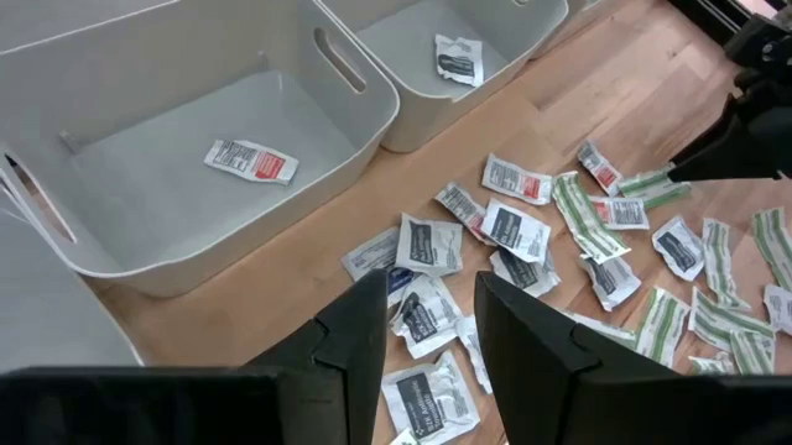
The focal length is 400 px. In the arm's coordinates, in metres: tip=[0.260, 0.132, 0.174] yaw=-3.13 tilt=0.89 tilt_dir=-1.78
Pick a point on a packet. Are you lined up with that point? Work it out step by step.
Packet: at (425, 389)
Spot straight below the gripper: (345, 383)
Gap right in the picture ≈ 0.052 m
Gap up in the picture ≈ -0.003 m
Picture right, in the arm's axes = (cos(yaw), sin(yaw)) = (cos(-3.13), sin(-3.13)) = (-1.000, -0.012)
Picture up, in the arm's axes = (-sin(yaw), cos(yaw)) = (0.012, -1.000)
Move = gap right × picture right + gap up × picture up = 0.052 × (-1.000, -0.012) + (-0.003) × (0.012, -1.000) = (-0.052, 0.002) m
Goal = tip + move = (0.260, 0.132) + (-0.052, 0.002) = (0.208, 0.134) m
Distance to move = √((-0.052)² + 0.002²) = 0.052 m
Lined up (within 0.02 m)? 0.052 ≥ 0.02, so no
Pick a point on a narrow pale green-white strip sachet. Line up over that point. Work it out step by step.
Narrow pale green-white strip sachet: at (600, 242)
Spot straight below the gripper: (345, 383)
Gap right in the picture ≈ 0.206 m
Gap up in the picture ≈ 0.116 m
Picture right, in the arm's axes = (cos(yaw), sin(yaw)) = (cos(-3.13), sin(-3.13)) = (-1.000, -0.012)
Picture up, in the arm's axes = (-sin(yaw), cos(yaw)) = (0.012, -1.000)
Move = gap right × picture right + gap up × picture up = 0.206 × (-1.000, -0.012) + 0.116 × (0.012, -1.000) = (-0.205, -0.118) m
Goal = tip + move = (0.260, 0.132) + (-0.205, -0.118) = (0.055, 0.014) m
Distance to move = √((-0.205)² + (-0.118)²) = 0.237 m
Lined up before moving (within 0.02 m)? 0.237 ≥ 0.02, so no
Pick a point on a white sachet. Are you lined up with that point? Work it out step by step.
White sachet: at (430, 239)
Spot straight below the gripper: (345, 383)
Gap right in the picture ≈ 0.056 m
Gap up in the picture ≈ 0.103 m
Picture right, in the arm's axes = (cos(yaw), sin(yaw)) = (cos(-3.13), sin(-3.13)) = (-1.000, -0.012)
Picture up, in the arm's axes = (-sin(yaw), cos(yaw)) = (0.012, -1.000)
Move = gap right × picture right + gap up × picture up = 0.056 × (-1.000, -0.012) + 0.103 × (0.012, -1.000) = (-0.055, -0.104) m
Goal = tip + move = (0.260, 0.132) + (-0.055, -0.104) = (0.205, 0.028) m
Distance to move = √((-0.055)² + (-0.104)²) = 0.118 m
Lined up (within 0.02 m)? 0.118 ≥ 0.02, so no
